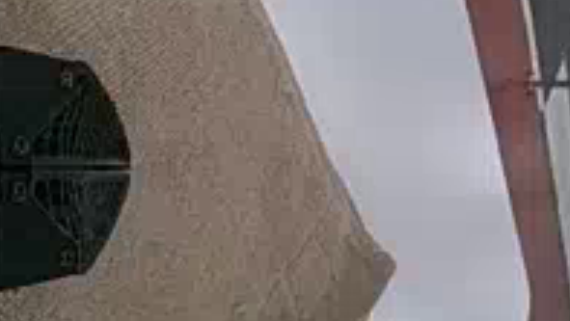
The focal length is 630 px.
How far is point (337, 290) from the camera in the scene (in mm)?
367

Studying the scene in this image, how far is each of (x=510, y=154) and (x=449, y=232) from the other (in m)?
2.898

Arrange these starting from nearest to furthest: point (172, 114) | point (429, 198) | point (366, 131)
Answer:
point (172, 114) → point (366, 131) → point (429, 198)

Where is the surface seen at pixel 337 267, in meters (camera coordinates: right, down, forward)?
(0.031, 0.063, 0.366)

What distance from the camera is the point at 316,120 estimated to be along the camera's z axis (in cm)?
35.2

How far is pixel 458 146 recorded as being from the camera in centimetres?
50.7

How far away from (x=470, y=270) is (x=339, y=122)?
0.256 m

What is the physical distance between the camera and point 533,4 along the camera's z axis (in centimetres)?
335.5

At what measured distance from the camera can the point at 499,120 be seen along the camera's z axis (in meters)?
3.025

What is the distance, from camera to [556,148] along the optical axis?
399.2 cm

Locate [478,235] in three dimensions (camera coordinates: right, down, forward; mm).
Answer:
(178, 69, 559)

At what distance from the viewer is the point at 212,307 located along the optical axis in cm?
29.2

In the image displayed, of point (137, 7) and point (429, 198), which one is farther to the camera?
point (429, 198)

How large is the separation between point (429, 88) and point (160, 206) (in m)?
0.258

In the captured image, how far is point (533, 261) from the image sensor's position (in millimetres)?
3768

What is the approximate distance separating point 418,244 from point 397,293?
0.042m

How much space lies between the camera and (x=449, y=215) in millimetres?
506

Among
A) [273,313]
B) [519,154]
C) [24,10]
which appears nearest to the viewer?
[24,10]

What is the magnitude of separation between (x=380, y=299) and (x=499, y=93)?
278.6 centimetres

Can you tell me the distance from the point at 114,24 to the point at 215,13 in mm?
52

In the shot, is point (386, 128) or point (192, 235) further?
point (386, 128)

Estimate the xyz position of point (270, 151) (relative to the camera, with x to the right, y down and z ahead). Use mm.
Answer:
(-6, -4, 312)

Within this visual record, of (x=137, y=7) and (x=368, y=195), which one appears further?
(x=368, y=195)
